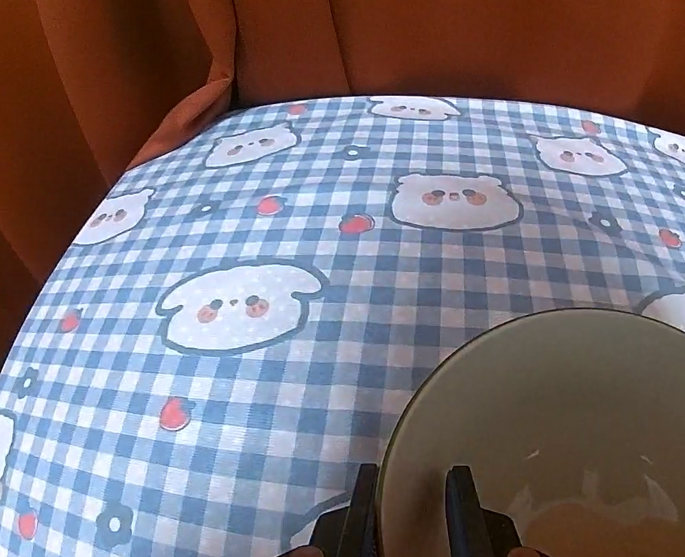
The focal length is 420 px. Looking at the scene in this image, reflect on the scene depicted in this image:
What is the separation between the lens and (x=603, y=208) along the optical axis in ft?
1.017

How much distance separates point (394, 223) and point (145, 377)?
0.679ft

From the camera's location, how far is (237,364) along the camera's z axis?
0.247 m

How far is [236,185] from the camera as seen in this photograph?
384 millimetres

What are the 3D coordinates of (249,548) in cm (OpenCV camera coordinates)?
(-5.1, 12.7, 17.2)

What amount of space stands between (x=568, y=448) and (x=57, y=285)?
42.0cm

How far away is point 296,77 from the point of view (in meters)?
0.472

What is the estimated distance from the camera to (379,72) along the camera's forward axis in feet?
1.524

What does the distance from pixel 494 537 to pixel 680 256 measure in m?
0.322

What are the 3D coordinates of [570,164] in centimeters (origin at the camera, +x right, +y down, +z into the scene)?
(21.3, -12.1, 35.9)

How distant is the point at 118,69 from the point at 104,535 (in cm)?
52.6

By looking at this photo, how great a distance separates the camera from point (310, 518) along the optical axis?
0.589 ft

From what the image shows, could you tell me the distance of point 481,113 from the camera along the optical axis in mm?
440

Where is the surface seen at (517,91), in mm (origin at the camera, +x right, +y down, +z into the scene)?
(197, -238, 446)

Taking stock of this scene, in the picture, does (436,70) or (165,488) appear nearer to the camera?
(165,488)

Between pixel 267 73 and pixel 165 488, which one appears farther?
pixel 267 73

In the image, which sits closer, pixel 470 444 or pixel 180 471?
pixel 470 444

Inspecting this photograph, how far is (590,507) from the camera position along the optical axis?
11.2 cm

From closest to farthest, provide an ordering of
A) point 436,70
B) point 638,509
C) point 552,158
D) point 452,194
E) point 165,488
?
point 638,509
point 165,488
point 452,194
point 552,158
point 436,70

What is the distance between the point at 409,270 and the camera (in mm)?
279

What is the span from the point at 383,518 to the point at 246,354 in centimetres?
17.8

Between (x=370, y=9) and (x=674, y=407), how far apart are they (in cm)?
46.1

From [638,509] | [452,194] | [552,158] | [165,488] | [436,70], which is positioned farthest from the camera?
[436,70]
